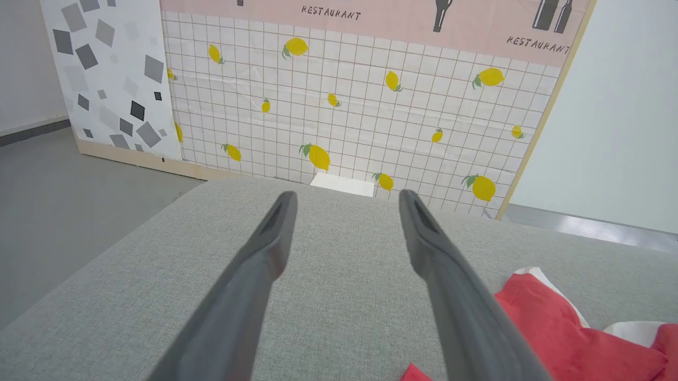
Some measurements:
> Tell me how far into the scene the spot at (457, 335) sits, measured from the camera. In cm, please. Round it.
7 cm.
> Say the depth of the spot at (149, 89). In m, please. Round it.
0.93 m.
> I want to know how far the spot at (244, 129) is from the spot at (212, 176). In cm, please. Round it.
27 cm.
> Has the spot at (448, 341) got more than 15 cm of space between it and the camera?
No.
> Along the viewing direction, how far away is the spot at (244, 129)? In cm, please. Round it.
96 cm.
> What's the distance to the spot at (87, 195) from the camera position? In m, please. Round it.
0.94 m.
